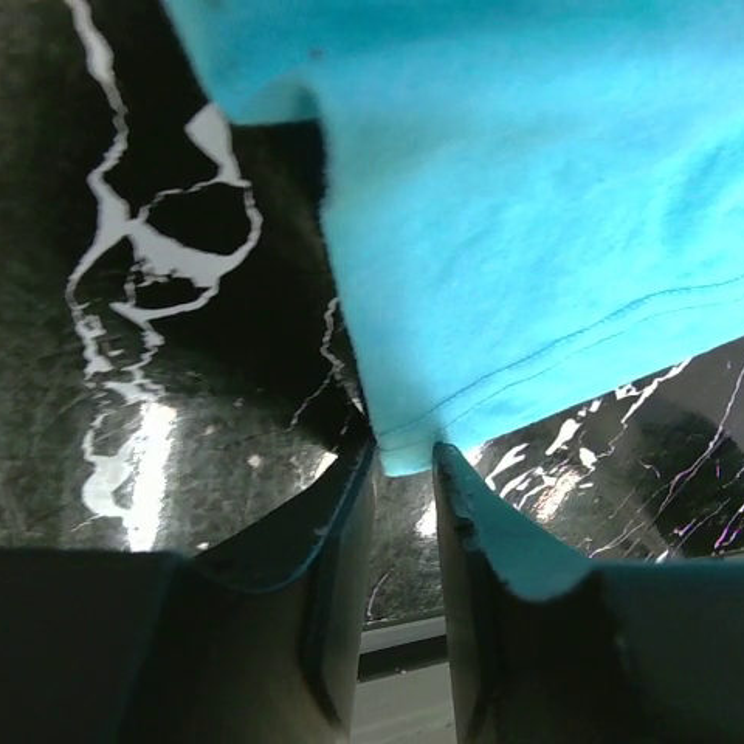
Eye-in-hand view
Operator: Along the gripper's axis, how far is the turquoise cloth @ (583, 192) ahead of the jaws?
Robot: about 1.0 in
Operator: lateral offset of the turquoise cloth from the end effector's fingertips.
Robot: right 1.5 in
